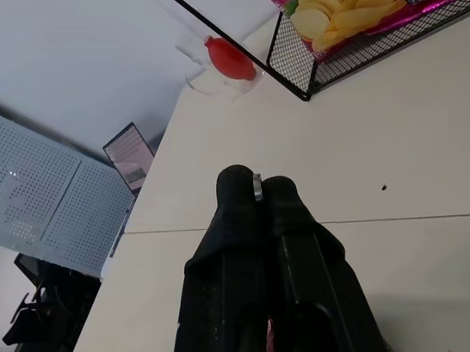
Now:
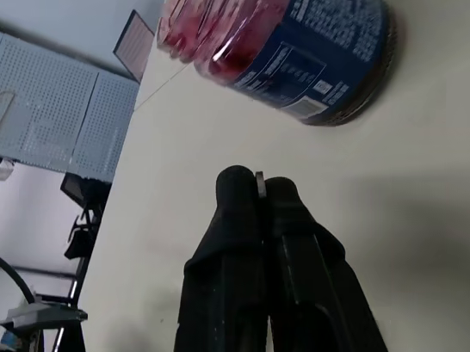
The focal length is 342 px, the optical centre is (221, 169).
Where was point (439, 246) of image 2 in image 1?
out of view
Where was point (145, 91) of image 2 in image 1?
[143, 222]
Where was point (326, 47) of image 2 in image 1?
out of view
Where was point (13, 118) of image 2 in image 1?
out of view
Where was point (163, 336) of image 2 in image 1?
out of view
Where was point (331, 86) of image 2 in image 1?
out of view
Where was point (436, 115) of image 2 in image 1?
out of view
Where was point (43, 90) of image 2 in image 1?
[23, 171]
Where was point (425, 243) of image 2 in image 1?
out of view
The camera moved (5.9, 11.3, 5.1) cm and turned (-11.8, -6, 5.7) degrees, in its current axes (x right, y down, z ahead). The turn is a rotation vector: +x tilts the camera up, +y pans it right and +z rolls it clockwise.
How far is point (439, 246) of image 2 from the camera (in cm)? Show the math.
In image 1: out of view, so can't triangulate
Estimated depth ≈ 9.4 cm
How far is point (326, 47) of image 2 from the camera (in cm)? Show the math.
In image 1: out of view, so can't triangulate
Estimated depth ≈ 11.7 cm
